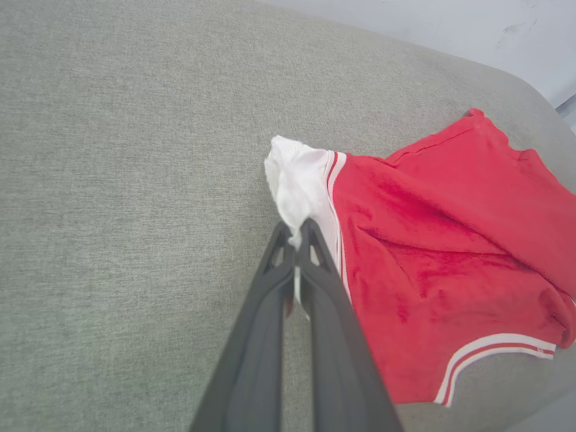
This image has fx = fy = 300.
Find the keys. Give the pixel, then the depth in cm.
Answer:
can't see any keys
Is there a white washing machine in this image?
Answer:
no
